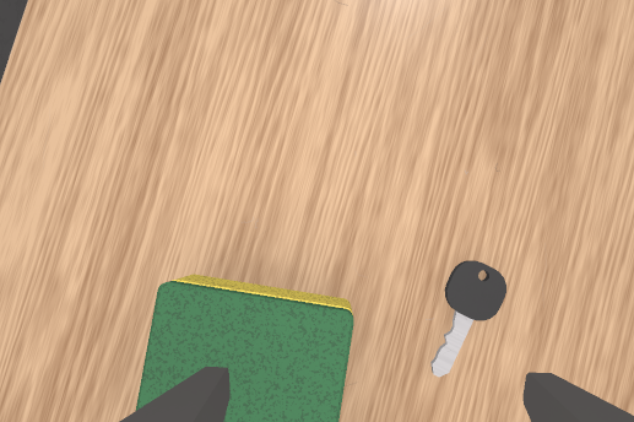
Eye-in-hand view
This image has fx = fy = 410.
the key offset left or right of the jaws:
right: 4 cm
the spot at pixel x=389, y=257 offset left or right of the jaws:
right: 1 cm
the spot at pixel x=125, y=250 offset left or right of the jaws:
left: 9 cm
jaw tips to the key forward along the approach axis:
5 cm
